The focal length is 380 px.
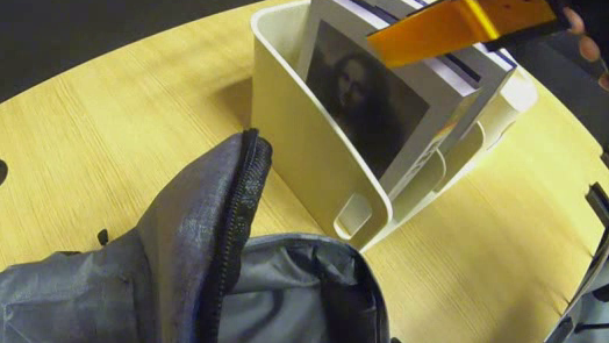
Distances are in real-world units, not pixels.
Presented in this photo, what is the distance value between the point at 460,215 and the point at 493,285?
11.9 centimetres

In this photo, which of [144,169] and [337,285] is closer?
[337,285]

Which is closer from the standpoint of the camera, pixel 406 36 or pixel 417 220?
pixel 406 36

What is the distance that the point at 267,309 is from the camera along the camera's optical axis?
0.310 m

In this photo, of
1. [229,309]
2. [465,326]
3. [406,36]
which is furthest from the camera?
[465,326]

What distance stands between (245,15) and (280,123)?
15.45 inches

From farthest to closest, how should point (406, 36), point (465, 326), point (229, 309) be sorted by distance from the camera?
point (465, 326) → point (229, 309) → point (406, 36)

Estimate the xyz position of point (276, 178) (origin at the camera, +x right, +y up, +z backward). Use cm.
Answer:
(-3.6, -1.0, -46.9)

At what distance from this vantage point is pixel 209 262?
0.370 feet

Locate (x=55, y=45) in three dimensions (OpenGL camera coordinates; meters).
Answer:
(-0.354, 0.232, -0.441)

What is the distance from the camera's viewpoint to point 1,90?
42.5 centimetres

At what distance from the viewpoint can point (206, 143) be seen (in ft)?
1.560

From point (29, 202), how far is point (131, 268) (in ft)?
0.669

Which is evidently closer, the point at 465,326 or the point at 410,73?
the point at 410,73

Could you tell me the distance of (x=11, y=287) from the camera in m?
0.271

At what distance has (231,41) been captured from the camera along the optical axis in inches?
24.02

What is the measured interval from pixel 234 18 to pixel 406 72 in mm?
495

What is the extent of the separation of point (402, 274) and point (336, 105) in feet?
0.776

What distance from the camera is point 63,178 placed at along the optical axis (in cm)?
40.3

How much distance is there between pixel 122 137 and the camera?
0.456 metres

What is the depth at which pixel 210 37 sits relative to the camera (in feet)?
1.989

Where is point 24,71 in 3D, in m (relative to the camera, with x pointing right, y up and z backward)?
(-0.408, 0.193, -0.433)

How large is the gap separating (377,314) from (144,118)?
1.347 feet
